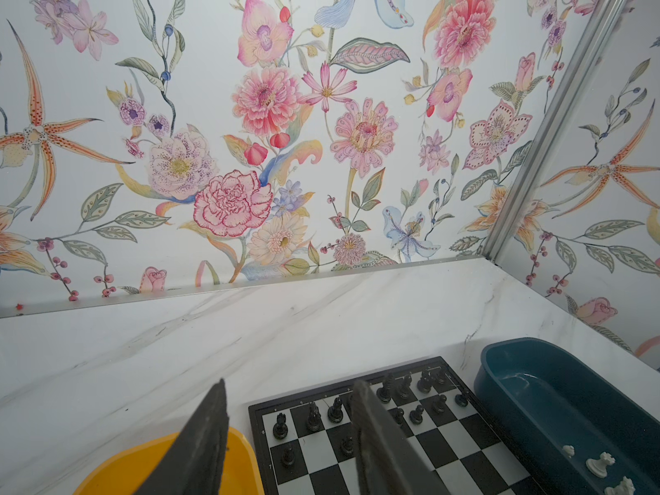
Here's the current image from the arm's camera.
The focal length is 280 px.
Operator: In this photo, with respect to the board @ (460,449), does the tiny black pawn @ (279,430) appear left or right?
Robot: Left
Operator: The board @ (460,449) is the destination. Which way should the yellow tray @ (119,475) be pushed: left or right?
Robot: Right
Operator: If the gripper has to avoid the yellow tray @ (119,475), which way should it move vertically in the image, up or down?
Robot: Up
